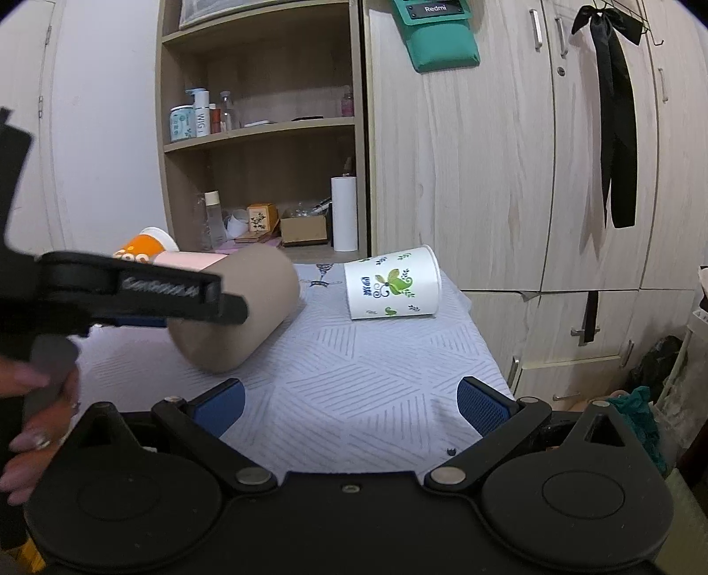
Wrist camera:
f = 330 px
Width-wise, the paper cup comes in at 6.0 cm.
The estimated length of the paper cup is 8.5 cm.
The depth of the pale patterned cloth is 25.8 cm.
